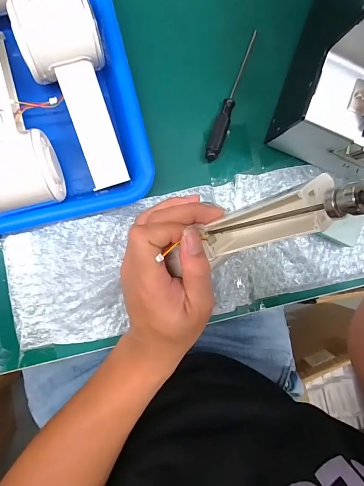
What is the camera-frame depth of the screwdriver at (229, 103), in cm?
31.7
